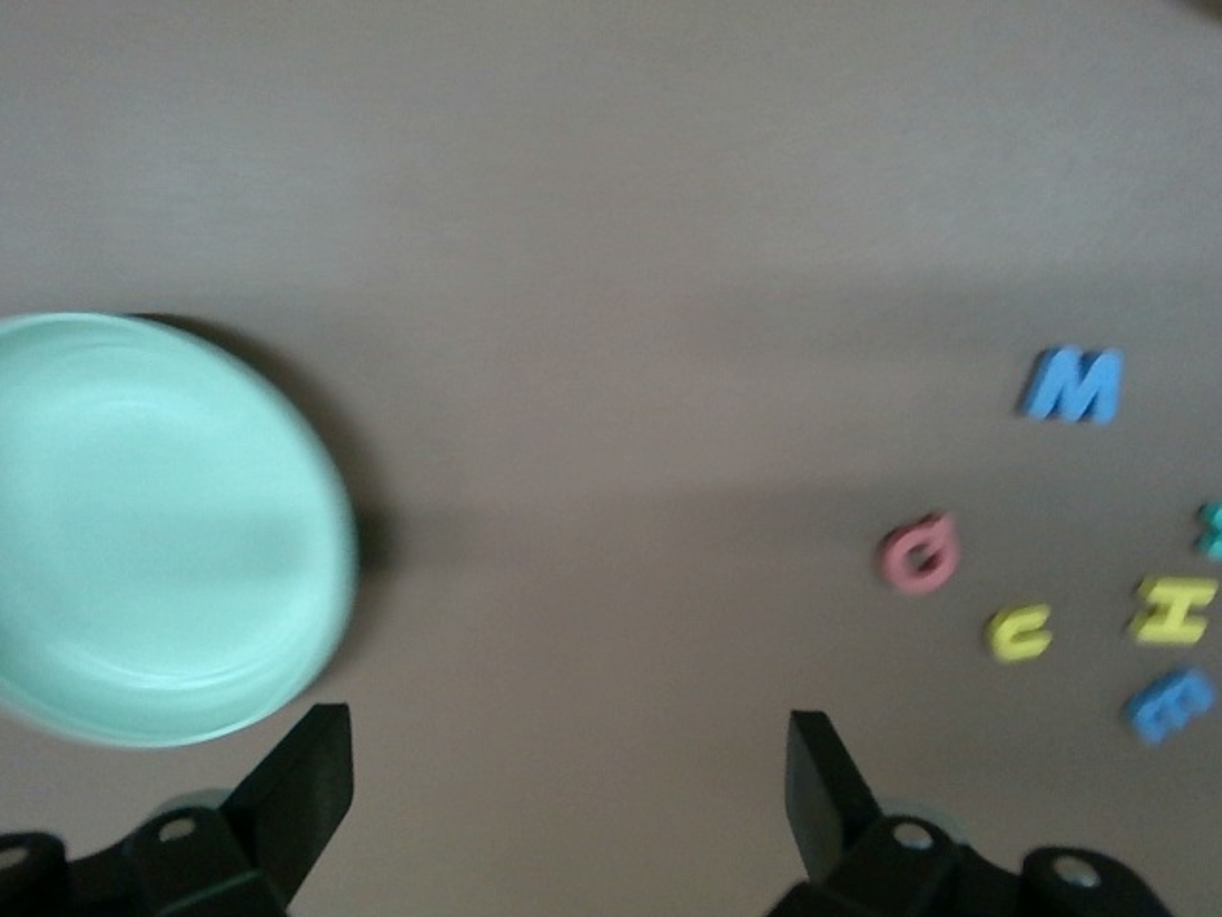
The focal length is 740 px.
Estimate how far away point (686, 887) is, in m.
0.408
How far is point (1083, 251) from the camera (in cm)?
32.3
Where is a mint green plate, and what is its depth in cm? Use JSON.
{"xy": [180, 543], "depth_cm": 34.4}
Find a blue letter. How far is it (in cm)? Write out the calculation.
Location: (1075, 383)
Edges: (1031, 381), (1117, 388)
Size in the image = √((1117 - 1031)² + (388 - 381)²) = 86 px
Actual size ≈ 3.9 cm
Distance from the camera = focal length × actual size / size in the image = 740 × 3.9 / 86 = 33.6 cm
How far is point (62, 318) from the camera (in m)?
0.290
